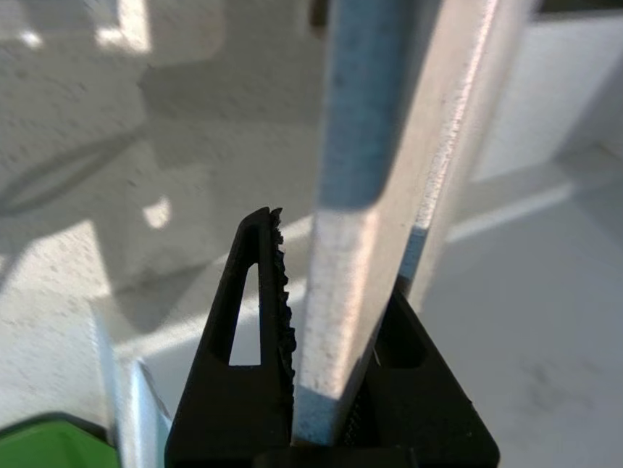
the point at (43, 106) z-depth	19 cm
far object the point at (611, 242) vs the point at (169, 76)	The point at (611, 242)
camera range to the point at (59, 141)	21 cm
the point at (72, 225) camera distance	24 cm
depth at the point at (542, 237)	46 cm
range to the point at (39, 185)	21 cm
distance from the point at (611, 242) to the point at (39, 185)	49 cm
